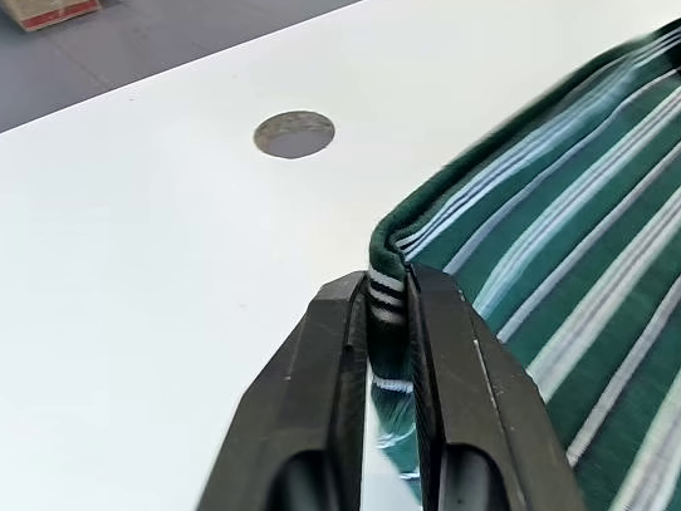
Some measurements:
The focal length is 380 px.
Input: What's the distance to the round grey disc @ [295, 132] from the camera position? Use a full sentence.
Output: The camera is separated from the round grey disc @ [295, 132] by 300 mm.
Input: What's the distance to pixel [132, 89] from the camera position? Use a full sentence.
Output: The camera is separated from pixel [132, 89] by 348 mm.
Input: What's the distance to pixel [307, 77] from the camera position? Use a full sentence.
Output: The camera is separated from pixel [307, 77] by 345 mm.
